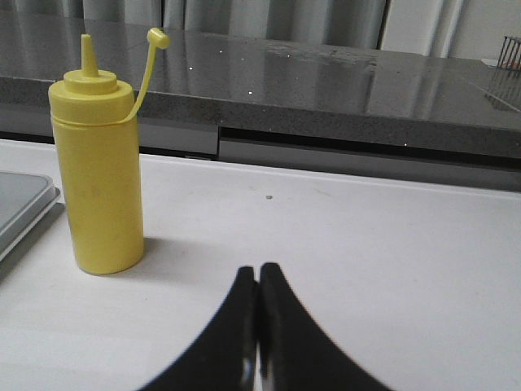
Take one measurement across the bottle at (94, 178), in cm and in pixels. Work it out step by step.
Real span ≈ 17.6 cm
Endpoints: (83, 271), (108, 71)
Span in pixels = √((108 - 83)² + (271 - 71)²) = 202 px
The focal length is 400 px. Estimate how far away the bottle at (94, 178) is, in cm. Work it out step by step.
Depth = focal length × real span / span in pixels = 400 × 17.6 / 202 = 34.9 cm
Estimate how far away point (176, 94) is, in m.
0.55
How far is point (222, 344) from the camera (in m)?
0.07
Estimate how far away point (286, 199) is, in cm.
51.5
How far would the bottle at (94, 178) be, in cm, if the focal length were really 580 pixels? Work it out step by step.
Depth = focal length × real span / span in pixels = 580 × 17.6 / 202 = 50.5 cm
